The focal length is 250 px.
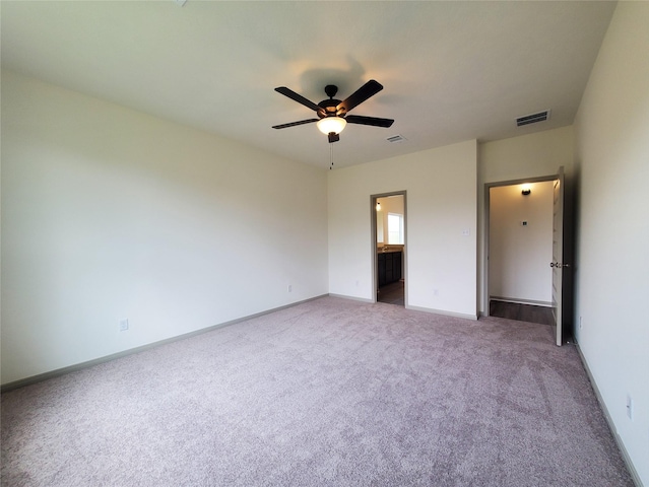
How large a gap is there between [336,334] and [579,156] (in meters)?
3.65

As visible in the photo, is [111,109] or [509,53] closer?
[509,53]

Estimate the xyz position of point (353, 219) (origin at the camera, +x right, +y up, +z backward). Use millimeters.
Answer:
(618, 506, -5273)

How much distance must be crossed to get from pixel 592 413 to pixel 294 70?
3.57m

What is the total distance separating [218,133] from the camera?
3.56 metres

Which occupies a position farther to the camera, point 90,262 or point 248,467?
point 90,262

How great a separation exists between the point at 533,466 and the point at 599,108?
2729mm

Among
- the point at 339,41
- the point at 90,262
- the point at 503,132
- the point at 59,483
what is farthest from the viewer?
the point at 503,132

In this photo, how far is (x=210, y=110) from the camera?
2896 millimetres

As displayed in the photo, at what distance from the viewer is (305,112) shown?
294 cm

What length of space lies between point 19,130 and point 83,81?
70 centimetres

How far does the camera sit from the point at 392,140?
384 cm

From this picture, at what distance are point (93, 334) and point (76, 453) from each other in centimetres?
142

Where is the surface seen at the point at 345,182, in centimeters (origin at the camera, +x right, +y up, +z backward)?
(45, 133, -538)

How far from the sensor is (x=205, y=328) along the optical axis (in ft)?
11.5

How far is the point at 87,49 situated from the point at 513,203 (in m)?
6.34

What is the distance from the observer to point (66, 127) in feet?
8.09

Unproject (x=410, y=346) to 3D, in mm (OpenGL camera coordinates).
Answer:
(1030, -1233, -2986)

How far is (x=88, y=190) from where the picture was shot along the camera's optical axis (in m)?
2.59

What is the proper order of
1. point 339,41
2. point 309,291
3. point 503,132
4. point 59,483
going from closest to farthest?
point 59,483, point 339,41, point 503,132, point 309,291

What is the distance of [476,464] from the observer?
1434 mm

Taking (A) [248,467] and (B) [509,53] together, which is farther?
(B) [509,53]

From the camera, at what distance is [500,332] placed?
132 inches
